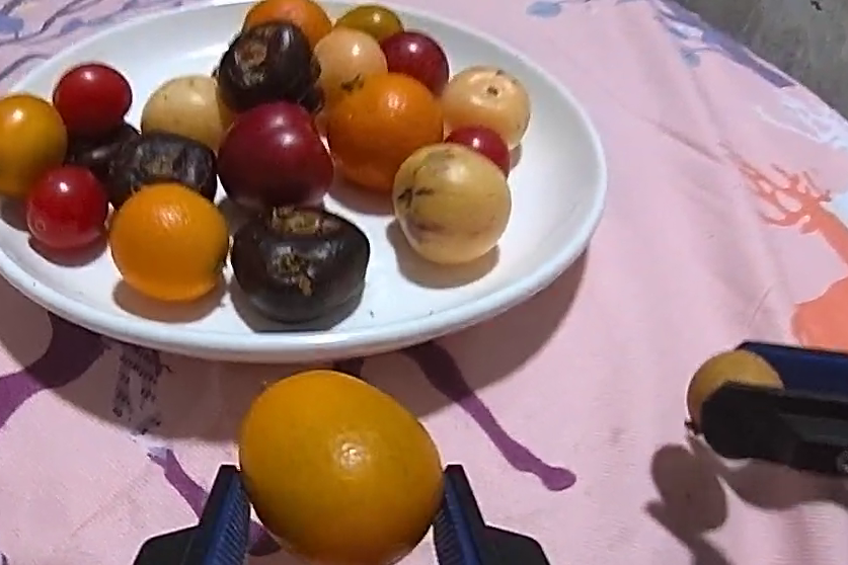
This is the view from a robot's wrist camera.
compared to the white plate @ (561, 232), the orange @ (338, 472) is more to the left in this shot.
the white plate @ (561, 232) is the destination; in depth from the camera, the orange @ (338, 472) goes farther
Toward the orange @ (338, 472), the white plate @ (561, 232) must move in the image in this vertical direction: down.
